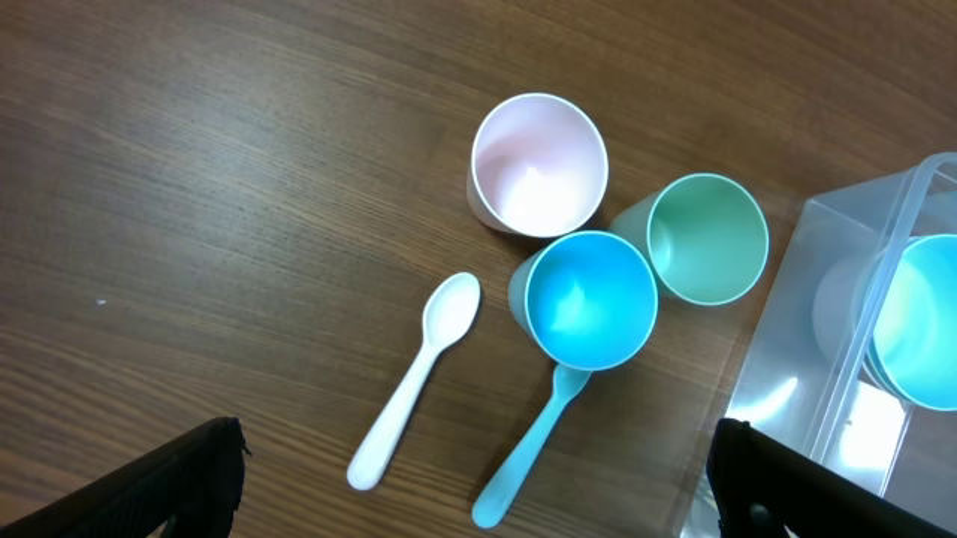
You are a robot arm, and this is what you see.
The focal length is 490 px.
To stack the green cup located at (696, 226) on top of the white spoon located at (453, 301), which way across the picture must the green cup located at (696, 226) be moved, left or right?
left
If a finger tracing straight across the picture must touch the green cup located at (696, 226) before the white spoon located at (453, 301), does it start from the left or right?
right
